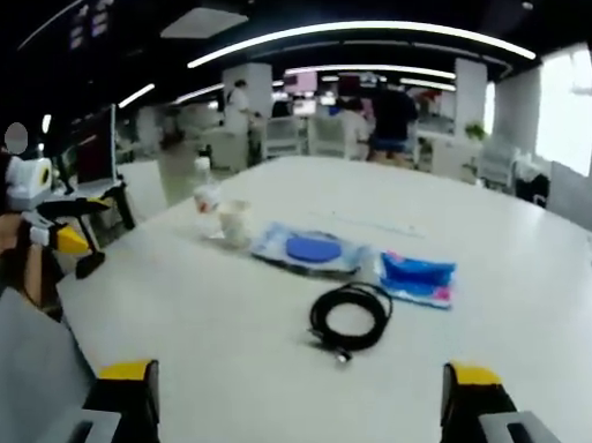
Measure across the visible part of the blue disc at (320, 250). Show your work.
True size ≈ 10.0 cm
Edges: (287, 247), (341, 253)
Size in the image = √((341 - 287)² + (253 - 247)²) = 54 px
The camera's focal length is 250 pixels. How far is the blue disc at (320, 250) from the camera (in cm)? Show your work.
Depth = focal length · true size / size in the image = 250 · 10.0 / 54 = 46.3 cm
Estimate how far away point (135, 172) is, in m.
1.696
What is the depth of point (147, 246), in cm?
52.4
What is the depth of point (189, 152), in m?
4.521
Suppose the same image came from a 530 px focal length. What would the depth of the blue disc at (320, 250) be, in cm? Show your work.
Depth = focal length · true size / size in the image = 530 · 10.0 / 54 = 98.1 cm
